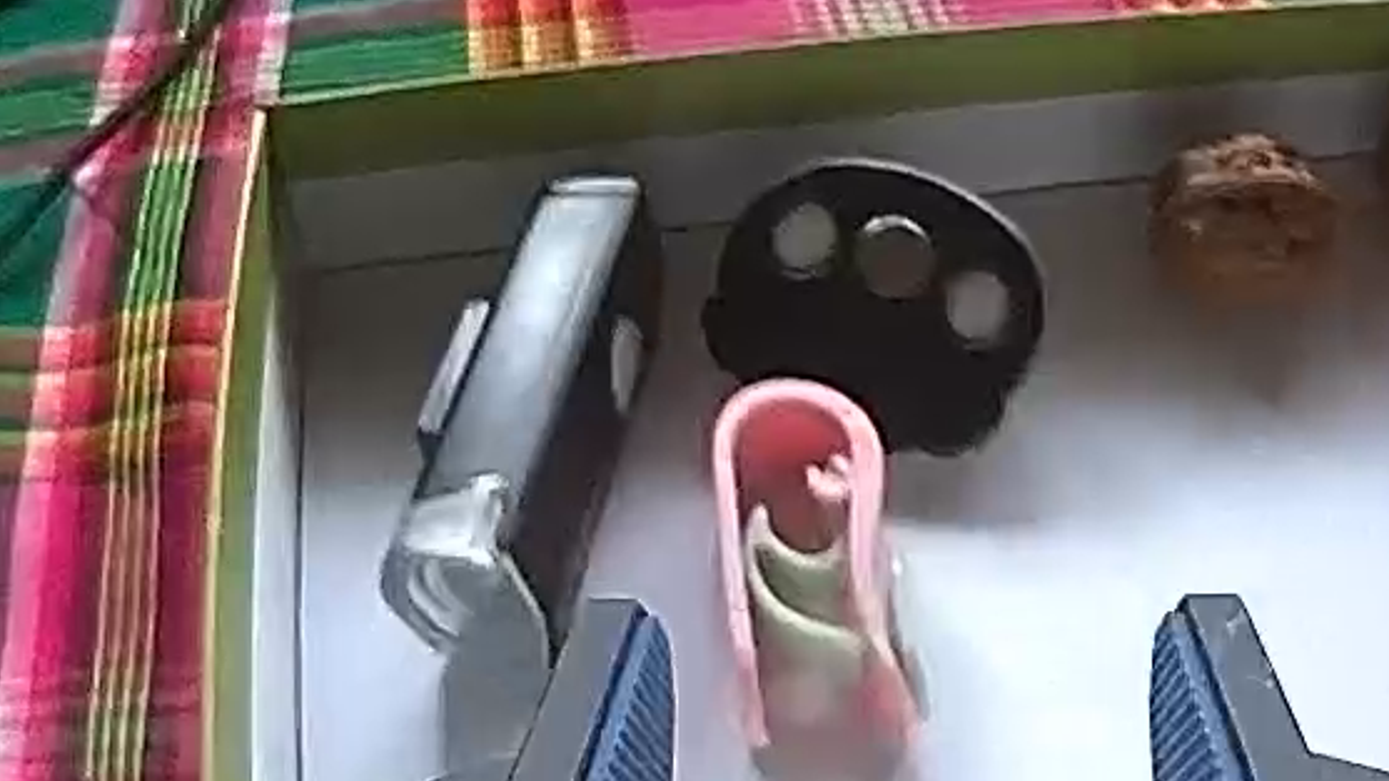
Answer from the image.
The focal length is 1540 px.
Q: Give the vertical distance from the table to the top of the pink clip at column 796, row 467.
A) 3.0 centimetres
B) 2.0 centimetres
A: B) 2.0 centimetres
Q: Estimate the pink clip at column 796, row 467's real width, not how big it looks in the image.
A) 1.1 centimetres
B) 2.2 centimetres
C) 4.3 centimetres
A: B) 2.2 centimetres
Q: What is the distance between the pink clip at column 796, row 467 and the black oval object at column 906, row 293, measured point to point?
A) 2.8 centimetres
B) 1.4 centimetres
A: A) 2.8 centimetres
